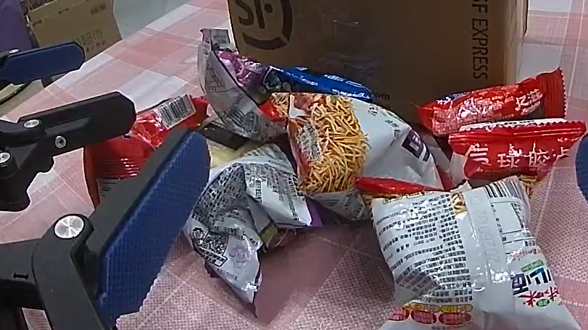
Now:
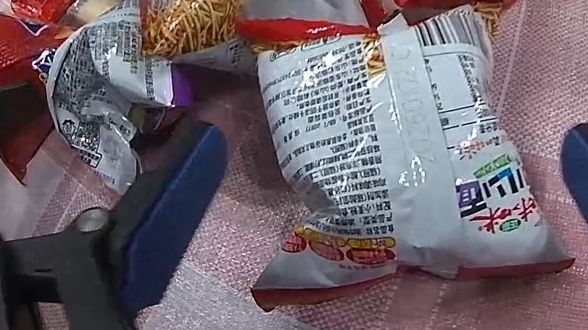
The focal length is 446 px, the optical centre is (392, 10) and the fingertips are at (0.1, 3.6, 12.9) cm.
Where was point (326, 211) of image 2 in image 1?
[429, 288]
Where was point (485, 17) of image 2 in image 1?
[525, 184]
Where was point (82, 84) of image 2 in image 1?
[224, 203]
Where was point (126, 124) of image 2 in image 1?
[255, 237]
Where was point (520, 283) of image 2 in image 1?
out of view
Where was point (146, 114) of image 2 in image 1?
[276, 232]
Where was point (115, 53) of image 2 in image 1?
[266, 185]
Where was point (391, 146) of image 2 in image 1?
[472, 251]
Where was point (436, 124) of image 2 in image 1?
[499, 240]
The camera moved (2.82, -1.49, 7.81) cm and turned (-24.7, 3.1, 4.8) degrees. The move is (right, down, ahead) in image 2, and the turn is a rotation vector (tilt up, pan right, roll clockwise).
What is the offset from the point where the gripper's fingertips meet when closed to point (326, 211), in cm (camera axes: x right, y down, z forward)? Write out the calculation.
Match in image 1: (429, 288)
Lens distortion: too large to triangulate
Depth by eye: about 10.5 cm
Right of the camera: about -1.7 cm
Down from the camera: about 5.2 cm
Offset = (right, down, depth) - fingertips = (-1.7, 5.2, 10.5) - (0.1, 3.6, 12.9) = (-1.8, 1.6, -2.4) cm
Between the fingers? maybe
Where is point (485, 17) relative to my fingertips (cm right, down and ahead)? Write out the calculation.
Match in image 1: (525, 184)
Lens distortion: too large to triangulate
Depth by eye: about 15.3 cm
Right of the camera = (x - centre x) * depth / focal length = (485 - 392) * 15.3 / 446 = 3.2 cm
Down from the camera = (y - centre y) * depth / focal length = (17 - 10) * 15.3 / 446 = 0.2 cm
Offset = (right, down, depth) - fingertips = (3.2, 0.2, 15.3) - (0.1, 3.6, 12.9) = (3.1, -3.4, 2.4) cm
Between the fingers? no
